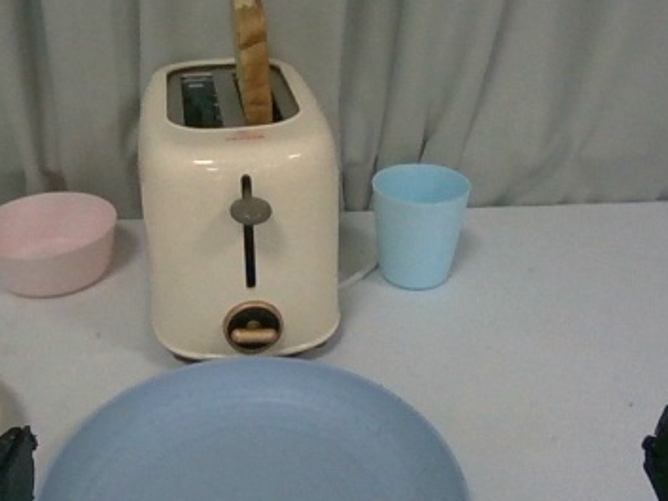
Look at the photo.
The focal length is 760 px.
Let me check the distance from the spot at pixel 544,159 to the spot at pixel 116,486. Report lengths in cm. Round it.
Answer:
50 cm.
Let me check the distance from the spot at pixel 419,356 to the spot at pixel 101,19. Report lengths in cm. Round it.
Answer:
36 cm.
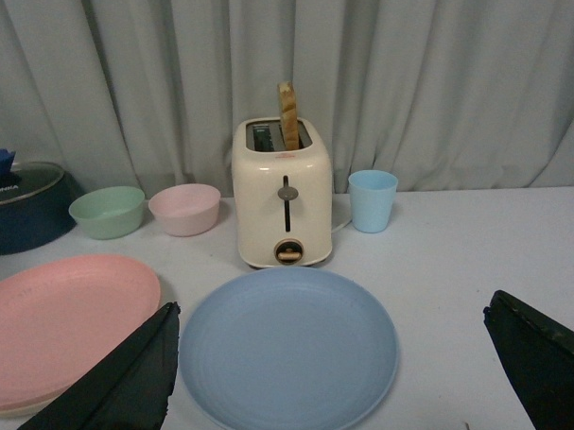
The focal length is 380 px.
Let me check the distance from the spot at pixel 461,75 to the spot at pixel 568,312. Report lengths in cm. Round it.
Answer:
39 cm.
Let me check the distance from the spot at pixel 2,335 to the spot at pixel 375,419. Report lengths in cm. Round it.
Answer:
42 cm.
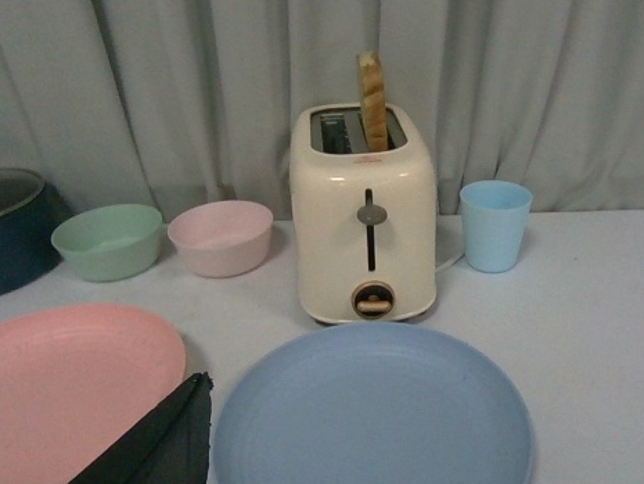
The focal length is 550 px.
Let me check the distance from the spot at pixel 140,52 to the spot at pixel 587,402. Report lengths in cm. Round it.
Answer:
57 cm.
Let me check the distance from the spot at pixel 405,42 to the spot at pixel 177,243. Report lengths in cm. Round it.
Answer:
33 cm.
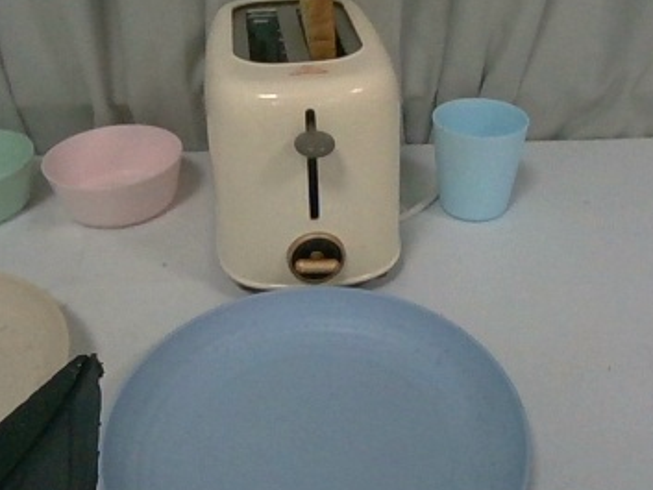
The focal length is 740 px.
Let me check the distance from the spot at pixel 252,333 to the spot at pixel 350,110. Report lengths in cm. Round it.
Answer:
16 cm.
Let me check the distance from the spot at pixel 172,121 to the spot at pixel 596,479. Report lengths in cm. Round it.
Answer:
47 cm.
